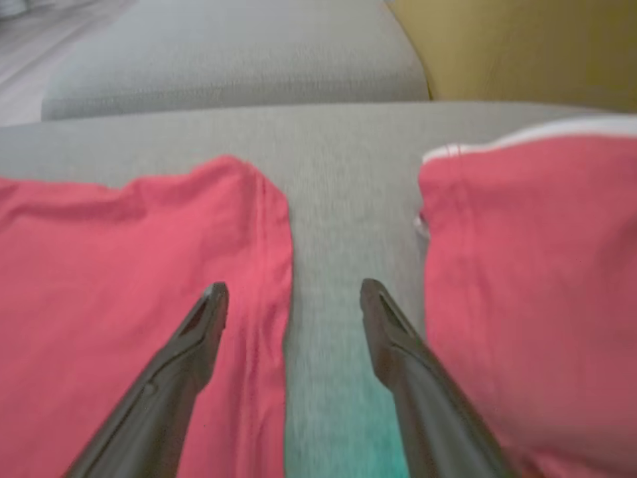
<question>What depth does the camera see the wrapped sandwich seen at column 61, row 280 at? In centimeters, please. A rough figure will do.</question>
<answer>Not in the image.</answer>
<question>Give the pixel coordinates of any red hem.</question>
<answer>column 262, row 265</answer>
<question>Find the distance between the yellow cushion seen at column 560, row 46 and the camera. In centimeters, please. A rough figure will do.</question>
<answer>35</answer>
<question>What depth does the camera see the surface at column 110, row 386 at? In centimeters, please. A rough figure will do.</question>
<answer>10</answer>
